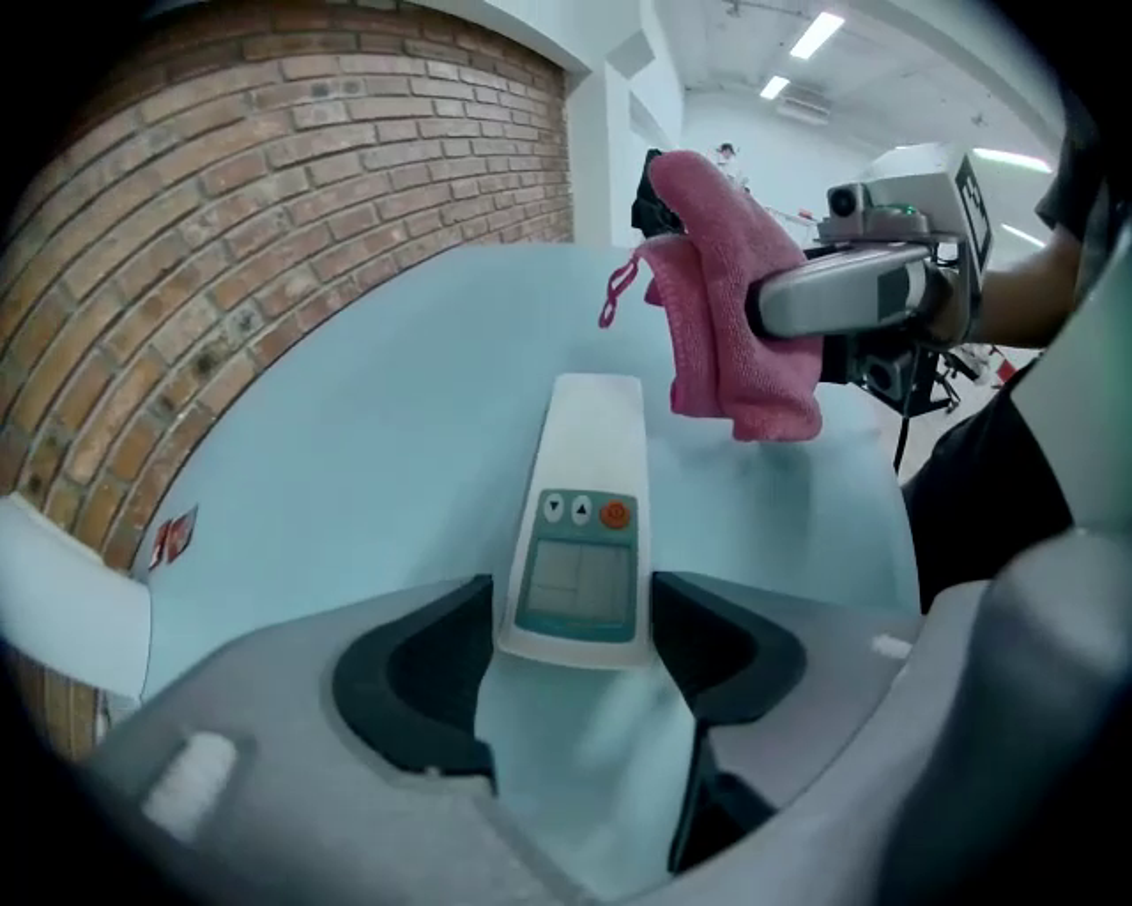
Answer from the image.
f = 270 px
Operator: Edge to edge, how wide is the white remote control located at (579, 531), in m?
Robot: It measures about 0.056 m.
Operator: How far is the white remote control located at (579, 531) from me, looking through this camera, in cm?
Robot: 11.6 cm, roughly.
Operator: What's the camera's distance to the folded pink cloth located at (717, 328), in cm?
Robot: The camera is 9.2 cm from the folded pink cloth located at (717, 328).
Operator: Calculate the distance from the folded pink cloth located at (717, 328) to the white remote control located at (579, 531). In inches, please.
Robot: ~4.0 in
